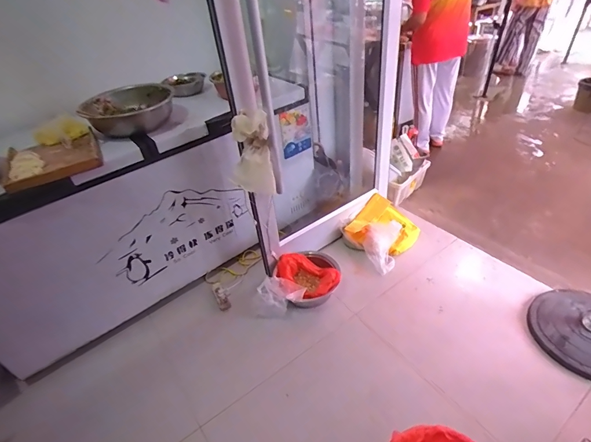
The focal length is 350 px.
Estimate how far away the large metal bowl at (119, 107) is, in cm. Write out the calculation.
Edge pixels: (78, 115), (172, 94)
Real span ≈ 42.4 cm
Span in the image = √((172 - 78)² + (115 - 94)²) = 96 px
Distance = focal length · real span / span in the image = 350 · 42.4 / 96 = 154.6 cm
